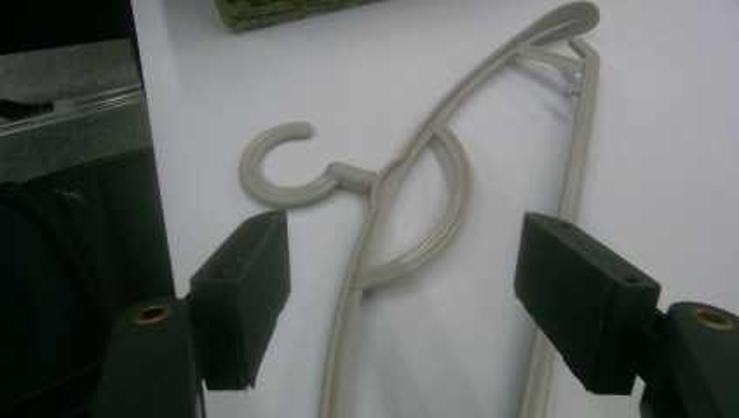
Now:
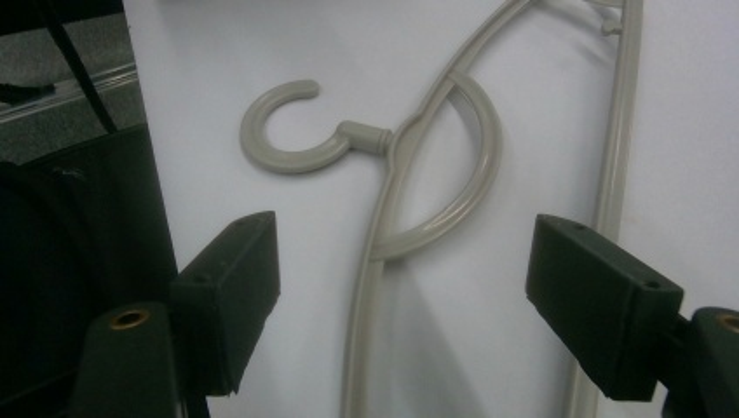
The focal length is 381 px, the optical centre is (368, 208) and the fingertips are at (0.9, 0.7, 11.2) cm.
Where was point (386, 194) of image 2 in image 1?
[367, 229]
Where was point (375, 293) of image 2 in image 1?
[353, 318]
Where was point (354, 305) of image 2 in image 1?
[334, 329]
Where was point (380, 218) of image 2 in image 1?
[362, 251]
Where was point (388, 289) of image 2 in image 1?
[365, 316]
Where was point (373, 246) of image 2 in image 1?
[354, 276]
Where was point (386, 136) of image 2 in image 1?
[370, 177]
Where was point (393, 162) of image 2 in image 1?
[375, 201]
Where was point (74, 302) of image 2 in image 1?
[69, 320]
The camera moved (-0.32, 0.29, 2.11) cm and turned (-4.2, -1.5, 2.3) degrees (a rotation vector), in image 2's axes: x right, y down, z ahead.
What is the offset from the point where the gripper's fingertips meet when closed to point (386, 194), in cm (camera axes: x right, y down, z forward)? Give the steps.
Match in image 1: (367, 229)
Lens distortion: small
With the camera's turn undone = (367, 229) rotated by (4.2, 1.5, -2.3) degrees = (377, 201)
Shift in x = 377 - 386 = -9 px, too small to triangulate
Depth by eye ~ 17.4 cm
Right of the camera = (x - centre x) * depth / focal length = (386 - 368) * 17.4 / 381 = 0.8 cm
Down from the camera = (y - centre y) * depth / focal length = (194 - 208) * 17.4 / 381 = -0.6 cm
Offset = (right, down, depth) - fingertips = (0.8, -0.6, 17.4) - (0.9, 0.7, 11.2) = (-0.1, -1.3, 6.2) cm
Is that point where the fingertips would close? no
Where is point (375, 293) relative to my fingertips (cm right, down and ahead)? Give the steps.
Match in image 1: (353, 318)
Lens distortion: small
With the camera's turn undone = (353, 318) rotated by (4.2, 1.5, -2.3) degrees = (367, 289)
Shift in x = 367 - 375 = -8 px, too small to triangulate
Depth by eye ~ 15.2 cm
Right of the camera = (x - centre x) * depth / focal length = (375 - 368) * 15.2 / 381 = 0.3 cm
Down from the camera = (y - centre y) * depth / focal length = (293 - 208) * 15.2 / 381 = 3.4 cm
Offset = (right, down, depth) - fingertips = (0.3, 3.4, 15.2) - (0.9, 0.7, 11.2) = (-0.6, 2.7, 4.0) cm
Is that point where the fingertips would close? no
